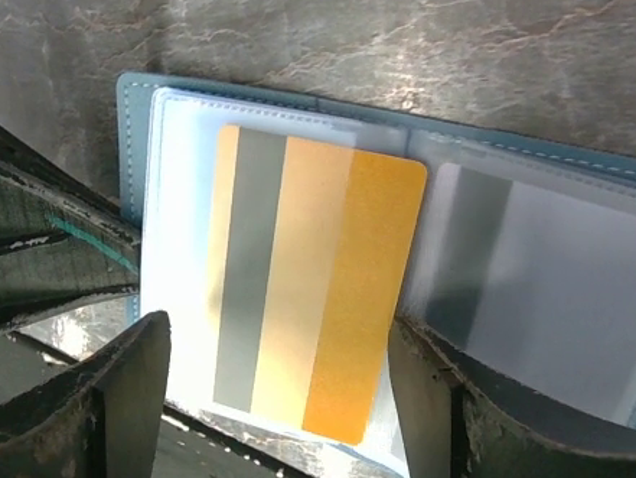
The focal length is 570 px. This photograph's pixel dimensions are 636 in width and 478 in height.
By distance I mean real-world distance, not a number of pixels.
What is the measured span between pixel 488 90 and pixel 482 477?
0.088 meters

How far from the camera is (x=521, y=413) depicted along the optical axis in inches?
3.29

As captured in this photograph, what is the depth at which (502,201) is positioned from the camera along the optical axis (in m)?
0.133

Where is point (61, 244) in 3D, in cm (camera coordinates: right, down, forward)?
(-7.5, 0.2, 16.0)

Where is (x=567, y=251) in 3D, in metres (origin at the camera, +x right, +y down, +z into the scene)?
(0.055, 0.003, 0.128)

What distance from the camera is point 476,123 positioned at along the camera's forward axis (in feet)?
0.451

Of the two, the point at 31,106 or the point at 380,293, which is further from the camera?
the point at 31,106

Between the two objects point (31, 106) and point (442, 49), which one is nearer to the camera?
point (442, 49)

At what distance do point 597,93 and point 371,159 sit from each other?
0.050 metres

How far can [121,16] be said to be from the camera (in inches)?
6.83

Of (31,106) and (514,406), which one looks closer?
(514,406)

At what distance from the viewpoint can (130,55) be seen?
0.176m

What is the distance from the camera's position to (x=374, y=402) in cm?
15.6

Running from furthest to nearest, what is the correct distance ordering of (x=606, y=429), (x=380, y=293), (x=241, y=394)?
(x=241, y=394)
(x=380, y=293)
(x=606, y=429)

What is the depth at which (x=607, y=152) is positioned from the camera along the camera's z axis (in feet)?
0.418

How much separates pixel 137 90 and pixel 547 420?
13.2 centimetres

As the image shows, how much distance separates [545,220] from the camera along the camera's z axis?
0.129m

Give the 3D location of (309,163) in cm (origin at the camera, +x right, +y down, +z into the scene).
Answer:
(-0.2, -1.9, 14.3)

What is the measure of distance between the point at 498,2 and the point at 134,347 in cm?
10.9

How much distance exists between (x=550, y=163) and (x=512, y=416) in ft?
0.224

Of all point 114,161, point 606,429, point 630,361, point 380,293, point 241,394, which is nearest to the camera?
point 606,429

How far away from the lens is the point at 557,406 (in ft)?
0.289

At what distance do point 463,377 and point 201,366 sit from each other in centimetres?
9.5
